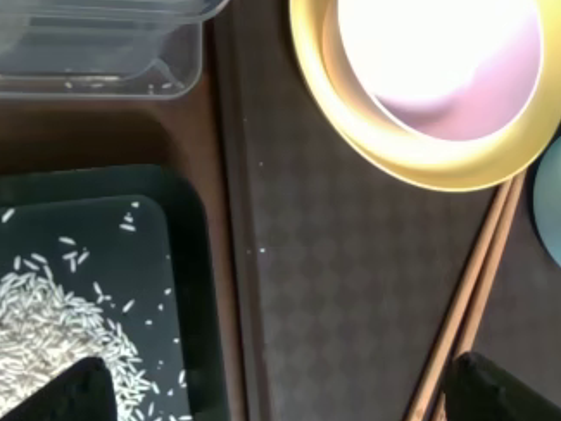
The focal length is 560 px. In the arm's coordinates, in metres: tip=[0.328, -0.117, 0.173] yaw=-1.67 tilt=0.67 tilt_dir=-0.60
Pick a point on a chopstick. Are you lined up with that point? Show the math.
Chopstick: at (503, 207)
Going straight down, the gripper lands at: (135, 301)
Offset right in the image: about 0.212 m
Offset up in the image: about 0.052 m
Image right, in the arm's axes = (cos(yaw), sin(yaw)) = (cos(-1.67), sin(-1.67)) = (-0.099, -0.995)
Image up, in the arm's axes = (-sin(yaw), cos(yaw)) = (0.995, -0.099)
Move = offset right * image right + offset up * image up = 0.212 * (-0.099, -0.995) + 0.052 * (0.995, -0.099) = (0.031, -0.216) m
New position = tip + move = (0.328, -0.117) + (0.031, -0.216) = (0.359, -0.333) m
Length of the move = sqrt(0.031^2 + (-0.216)^2) = 0.218 m
Lined up (within 0.02 m)? 0.218 >= 0.02, so no
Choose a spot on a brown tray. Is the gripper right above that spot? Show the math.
Brown tray: at (352, 242)
Going straight down, the gripper lands at: (135, 301)
Offset right in the image: about 0.113 m
Offset up in the image: about 0.029 m
Image right, in the arm's axes = (cos(yaw), sin(yaw)) = (cos(-1.67), sin(-1.67)) = (-0.099, -0.995)
Image up, in the arm's axes = (-sin(yaw), cos(yaw)) = (0.995, -0.099)
Move = offset right * image right + offset up * image up = 0.113 * (-0.099, -0.995) + 0.029 * (0.995, -0.099) = (0.018, -0.115) m
New position = tip + move = (0.328, -0.117) + (0.018, -0.115) = (0.346, -0.232) m
Length of the move = sqrt(0.018^2 + (-0.115)^2) = 0.116 m
Lined up (within 0.02 m)? 0.116 >= 0.02, so no
